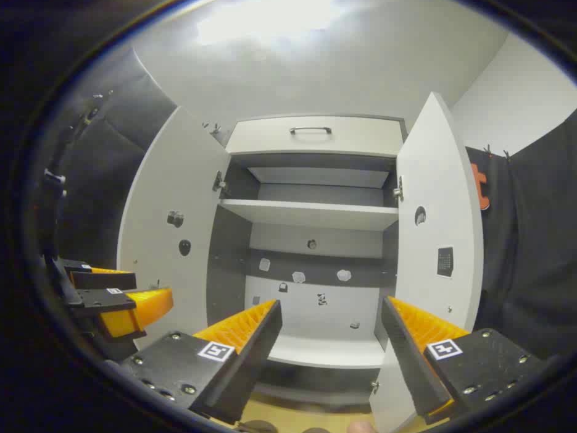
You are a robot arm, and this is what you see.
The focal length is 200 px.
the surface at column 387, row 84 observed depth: 1571 millimeters.
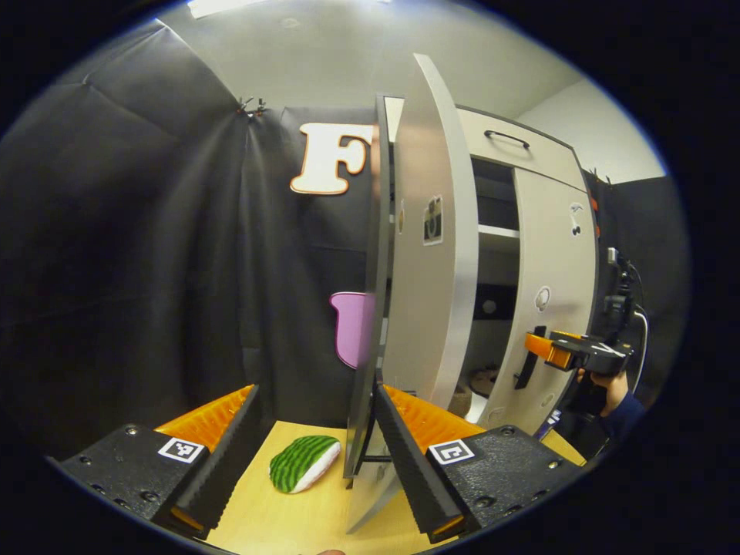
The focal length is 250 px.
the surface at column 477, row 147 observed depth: 351 millimeters.
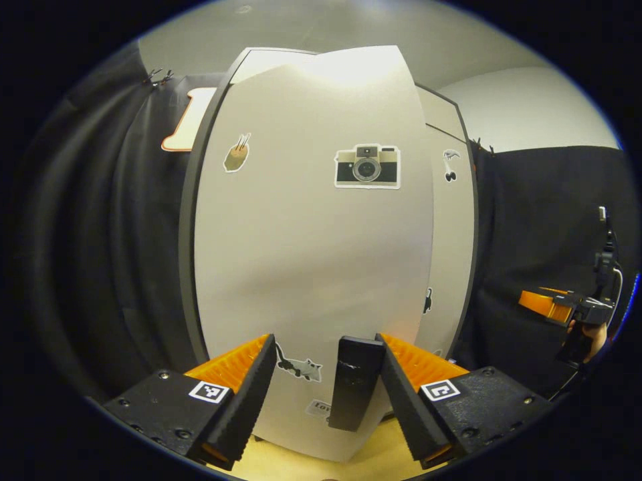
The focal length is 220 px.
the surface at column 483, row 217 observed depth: 879 millimeters.
